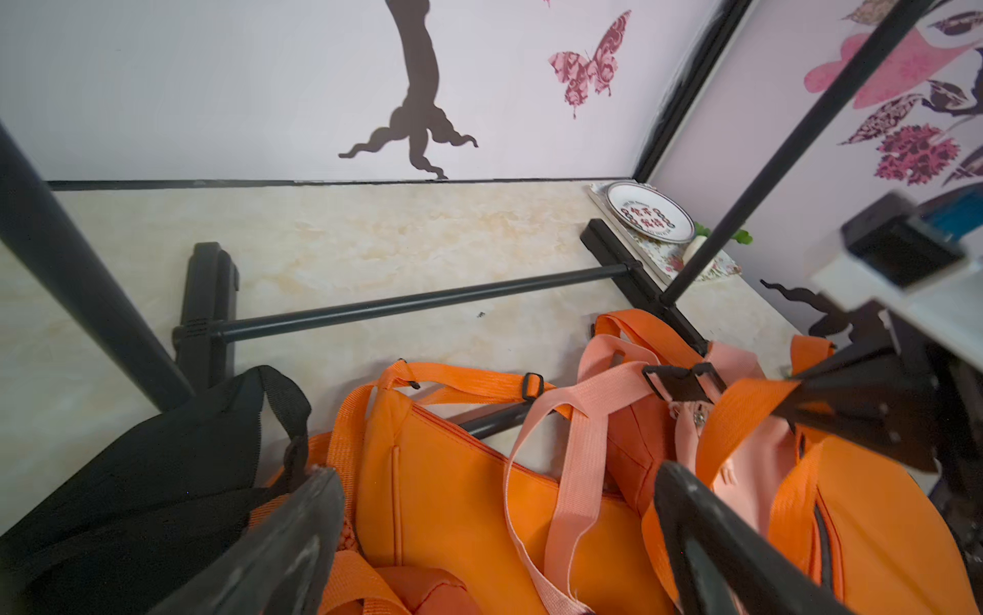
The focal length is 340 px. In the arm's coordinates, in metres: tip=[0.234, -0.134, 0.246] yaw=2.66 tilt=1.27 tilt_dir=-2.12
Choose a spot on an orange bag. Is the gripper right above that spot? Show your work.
Orange bag: pixel (855, 558)
Where the gripper would land: (434, 585)
Offset right in the picture ≈ 0.340 m
Offset up in the picture ≈ 0.027 m
Picture right, in the arm's axes = (cos(yaw), sin(yaw)) = (cos(2.66), sin(2.66)) = (-0.886, 0.463)
Picture up, in the arm's axes = (-sin(yaw), cos(yaw)) = (-0.463, -0.886)
Move = offset right × picture right + offset up × picture up = 0.340 × (-0.886, 0.463) + 0.027 × (-0.463, -0.886) = (-0.314, 0.133) m
New position = tip + move = (0.234, -0.134) + (-0.314, 0.133) = (-0.080, -0.001) m
Distance to move = √((-0.314)² + 0.133²) = 0.341 m
Lined up (within 0.02 m)? 0.341 ≥ 0.02, so no
